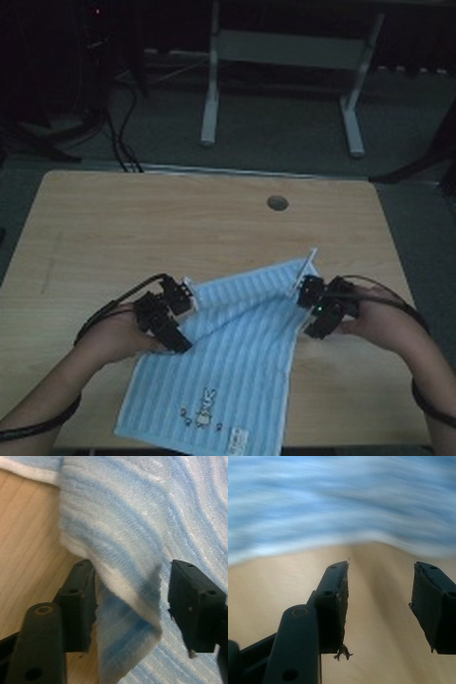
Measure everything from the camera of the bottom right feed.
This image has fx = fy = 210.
(1) Give me the depth of the towel @ <350, 508>.
Solution: 14.7 cm
(2) Need depth of the spot at pixel <422, 514> from the camera.
Solution: 14.7 cm
(3) distance from camera to the spot at pixel <412, 475>?
Solution: 14.1 cm
